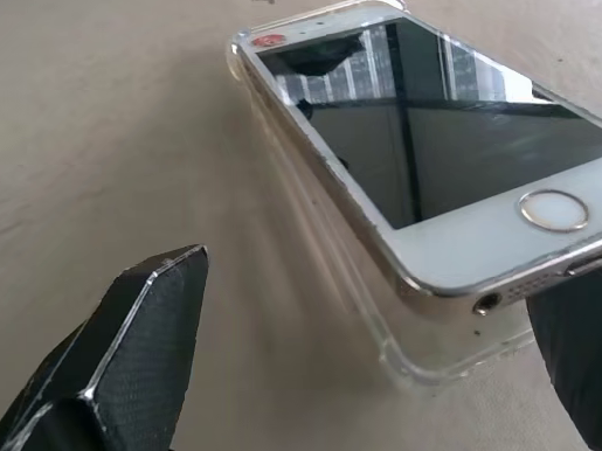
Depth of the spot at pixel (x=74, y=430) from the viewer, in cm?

Looking through the camera, the spot at pixel (x=74, y=430) is about 5.9 cm away.

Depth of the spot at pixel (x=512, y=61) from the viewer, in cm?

Looking through the camera, the spot at pixel (x=512, y=61) is about 17.0 cm away.

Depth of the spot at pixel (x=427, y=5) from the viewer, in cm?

Looking through the camera, the spot at pixel (x=427, y=5) is about 18.8 cm away.

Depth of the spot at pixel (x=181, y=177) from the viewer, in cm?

Looking through the camera, the spot at pixel (x=181, y=177) is about 14.0 cm away.

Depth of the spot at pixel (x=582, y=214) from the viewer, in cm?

Looking through the camera, the spot at pixel (x=582, y=214) is about 7.6 cm away.

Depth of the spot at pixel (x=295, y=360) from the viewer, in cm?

Looking through the camera, the spot at pixel (x=295, y=360) is about 10.8 cm away.

